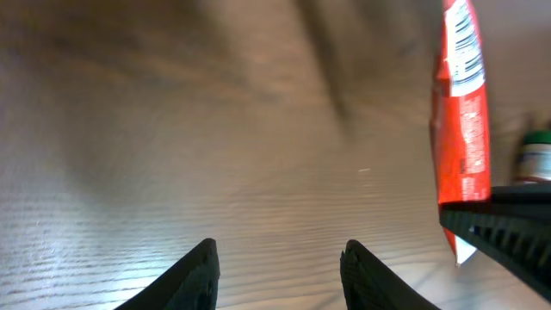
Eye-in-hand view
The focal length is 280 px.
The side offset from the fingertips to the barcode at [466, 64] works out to 8.6 centimetres right.
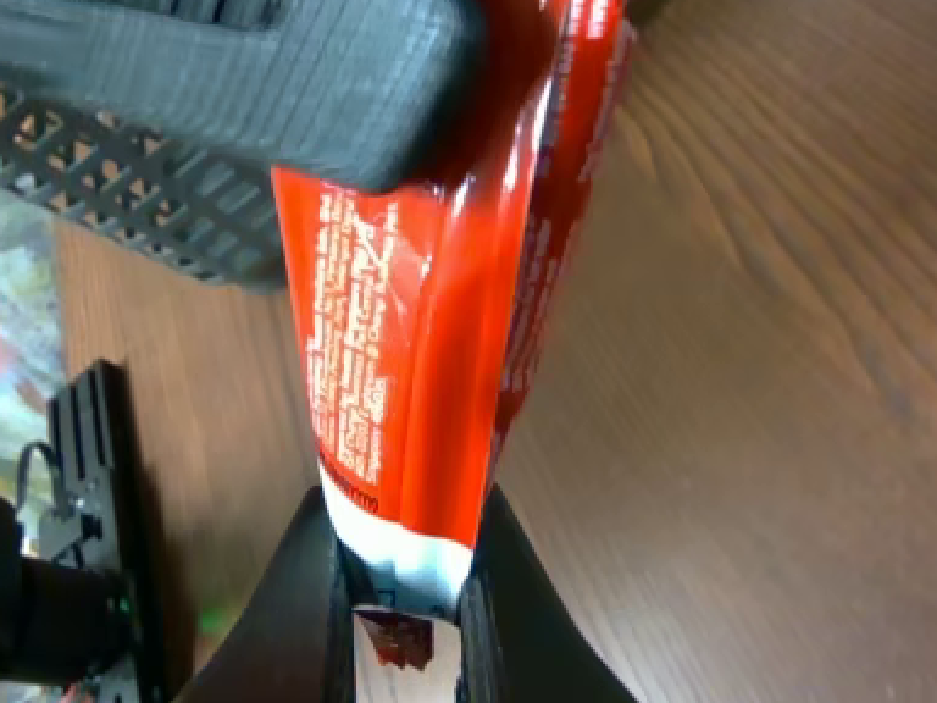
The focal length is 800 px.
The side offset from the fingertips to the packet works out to 0.3 centimetres right.
